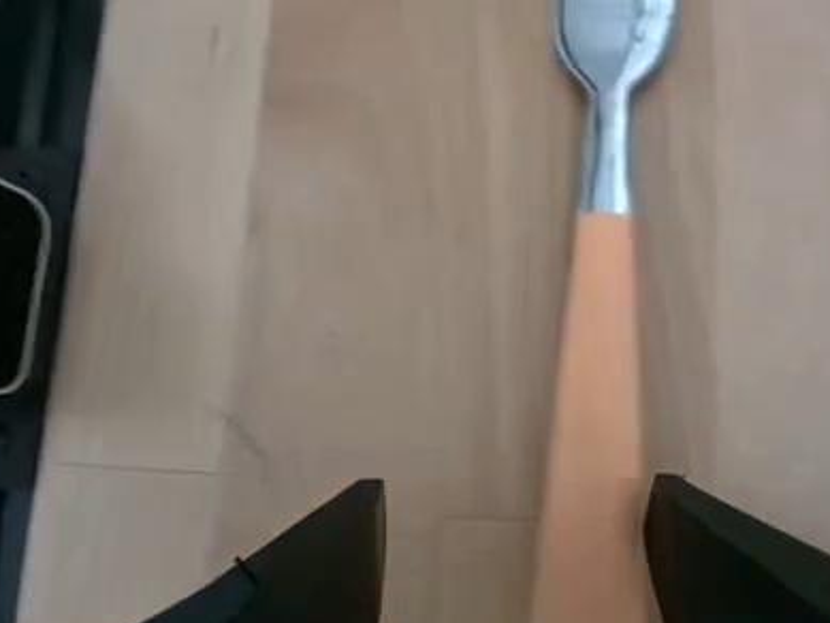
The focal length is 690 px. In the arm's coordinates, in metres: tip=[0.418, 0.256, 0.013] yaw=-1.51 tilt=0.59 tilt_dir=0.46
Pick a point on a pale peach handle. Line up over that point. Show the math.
Pale peach handle: at (587, 619)
Going straight down, the gripper lands at: (525, 503)
Gap right in the picture ≈ 0.011 m
Gap up in the picture ≈ -0.019 m
Picture right, in the arm's axes = (cos(yaw), sin(yaw)) = (cos(-1.51), sin(-1.51)) = (0.061, -0.998)
Picture up, in the arm's axes = (-sin(yaw), cos(yaw)) = (0.998, 0.061)
Move = gap right * picture right + gap up * picture up = 0.011 * (0.061, -0.998) + (-0.019) * (0.998, 0.061) = (-0.018, -0.012) m
New position = tip + move = (0.418, 0.256) + (-0.018, -0.012) = (0.400, 0.244) m
Length of the move = sqrt((-0.018)^2 + (-0.012)^2) = 0.022 m
Lined up to begin with (within 0.02 m)? 0.022 >= 0.02, so no
